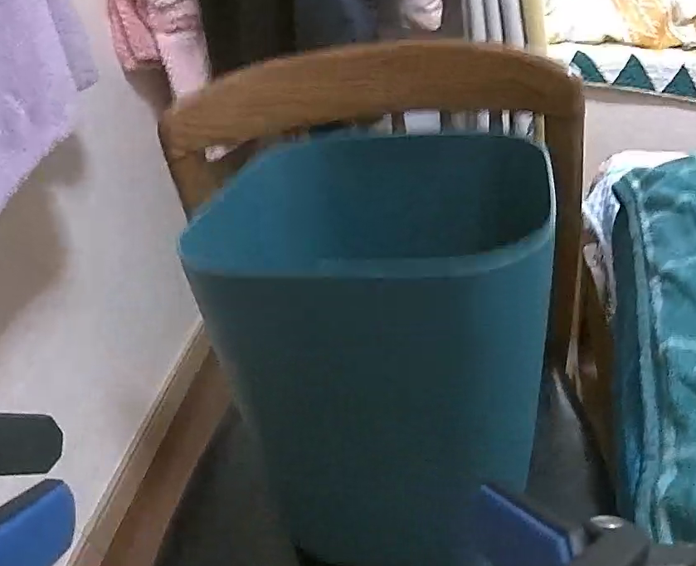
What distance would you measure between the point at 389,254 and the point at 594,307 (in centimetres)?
68.0

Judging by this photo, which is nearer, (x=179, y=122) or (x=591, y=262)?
(x=179, y=122)

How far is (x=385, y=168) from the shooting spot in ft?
1.60

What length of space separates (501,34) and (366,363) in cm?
119.1

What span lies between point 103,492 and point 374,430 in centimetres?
88.1

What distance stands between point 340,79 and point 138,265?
2.404ft

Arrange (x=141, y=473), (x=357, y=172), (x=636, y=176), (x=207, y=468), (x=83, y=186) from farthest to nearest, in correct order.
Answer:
(x=141, y=473) → (x=83, y=186) → (x=636, y=176) → (x=207, y=468) → (x=357, y=172)

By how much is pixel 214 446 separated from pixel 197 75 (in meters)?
0.81

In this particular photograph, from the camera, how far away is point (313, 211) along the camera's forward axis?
500 millimetres

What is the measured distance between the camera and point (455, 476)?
360mm

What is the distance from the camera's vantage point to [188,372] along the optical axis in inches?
54.02

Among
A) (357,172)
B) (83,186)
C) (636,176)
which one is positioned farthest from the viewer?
(83,186)

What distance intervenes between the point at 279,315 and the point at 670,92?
1473 mm

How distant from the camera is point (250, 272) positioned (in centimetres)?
30.8

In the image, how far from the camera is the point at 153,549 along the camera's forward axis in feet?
3.29

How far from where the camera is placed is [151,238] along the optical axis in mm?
1248

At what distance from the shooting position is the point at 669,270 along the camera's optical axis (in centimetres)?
52.9

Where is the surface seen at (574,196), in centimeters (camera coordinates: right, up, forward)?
(23.3, 9.2, 60.2)

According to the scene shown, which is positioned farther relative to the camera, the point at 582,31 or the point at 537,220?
the point at 582,31

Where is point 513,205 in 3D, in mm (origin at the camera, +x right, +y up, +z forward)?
(124, 59, 449)

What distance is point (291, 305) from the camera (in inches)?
12.23

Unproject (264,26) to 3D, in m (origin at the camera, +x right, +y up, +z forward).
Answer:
(-0.130, 0.431, 0.964)

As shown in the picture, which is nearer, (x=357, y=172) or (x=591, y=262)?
(x=357, y=172)
